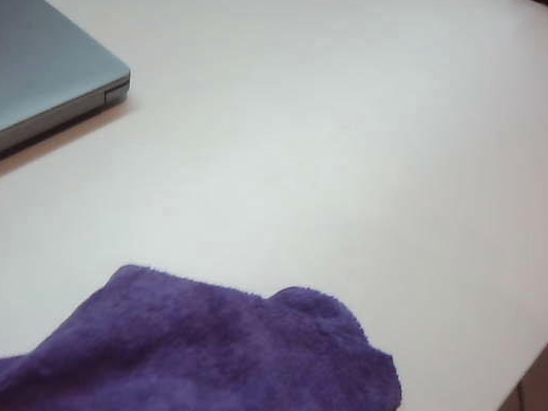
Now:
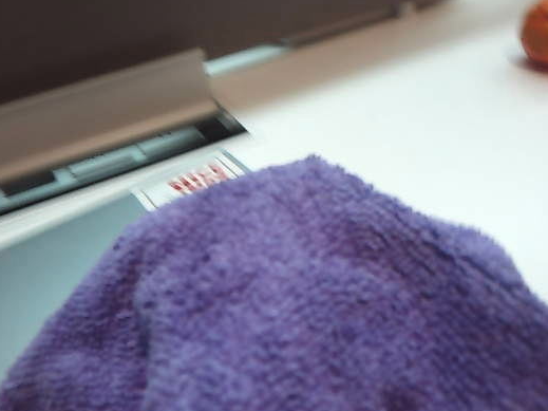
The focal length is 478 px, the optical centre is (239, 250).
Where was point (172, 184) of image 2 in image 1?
out of view
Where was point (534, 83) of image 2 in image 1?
out of view
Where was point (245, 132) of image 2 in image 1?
out of view
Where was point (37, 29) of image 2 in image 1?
out of view
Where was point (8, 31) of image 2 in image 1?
out of view
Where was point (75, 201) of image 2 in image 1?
out of view
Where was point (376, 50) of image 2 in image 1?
out of view
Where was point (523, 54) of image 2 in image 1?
out of view
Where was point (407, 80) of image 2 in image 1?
out of view
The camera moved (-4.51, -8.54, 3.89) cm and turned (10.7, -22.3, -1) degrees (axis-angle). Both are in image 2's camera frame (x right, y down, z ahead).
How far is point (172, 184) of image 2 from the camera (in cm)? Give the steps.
Match in image 1: out of view, so can't triangulate
Depth ≈ 42.7 cm
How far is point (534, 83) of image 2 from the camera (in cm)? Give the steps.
Match in image 1: out of view, so can't triangulate
Depth ≈ 53.8 cm
